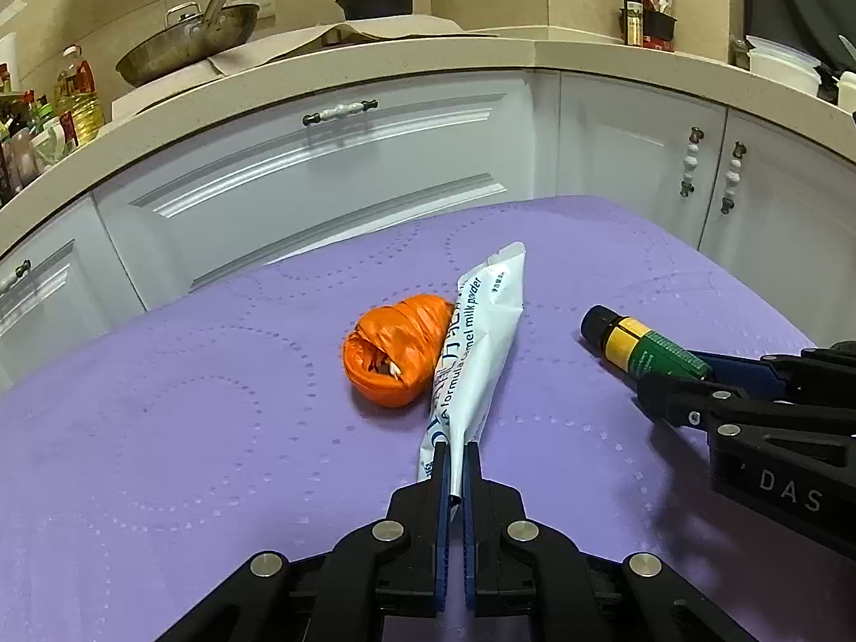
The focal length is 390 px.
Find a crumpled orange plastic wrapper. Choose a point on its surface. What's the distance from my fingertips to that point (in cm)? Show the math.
Where the fingertips would meet: pixel (458, 461), depth ≈ 13.1 cm
Crumpled orange plastic wrapper: pixel (393, 356), depth ≈ 15.2 cm
Forward = object depth − fingertip depth = 15.2 − 13.1 = 2.1 cm
Right of the fingertips ≈ -2.6 cm
Down from the fingertips ≈ -3.6 cm
Total distance = √(forward² + right² + down²) = √(2.1² + (-2.6)² + (-3.6)²) = 4.9 cm
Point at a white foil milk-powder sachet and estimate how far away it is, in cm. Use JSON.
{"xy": [482, 343], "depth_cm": 14.8}
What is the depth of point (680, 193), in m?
0.50
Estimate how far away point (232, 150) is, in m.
0.43
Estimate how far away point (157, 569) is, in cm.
11.1
